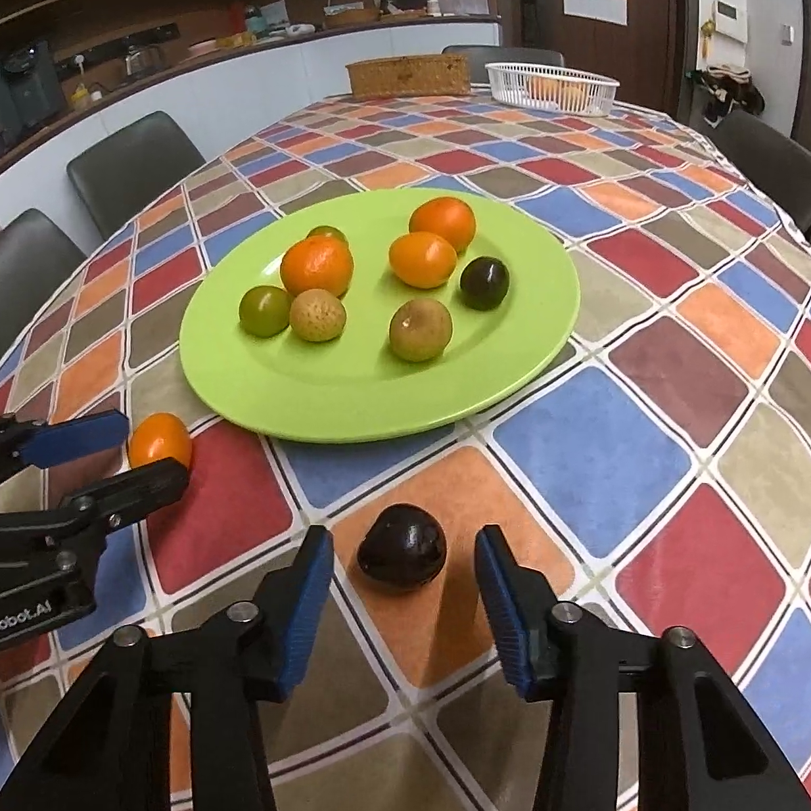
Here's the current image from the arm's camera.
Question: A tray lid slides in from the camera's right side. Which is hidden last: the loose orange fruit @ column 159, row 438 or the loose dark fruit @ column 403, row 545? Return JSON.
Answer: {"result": "the loose orange fruit"}

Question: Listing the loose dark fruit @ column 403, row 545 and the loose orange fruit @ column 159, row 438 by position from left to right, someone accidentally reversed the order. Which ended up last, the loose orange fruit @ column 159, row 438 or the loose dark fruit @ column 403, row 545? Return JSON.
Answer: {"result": "the loose orange fruit"}

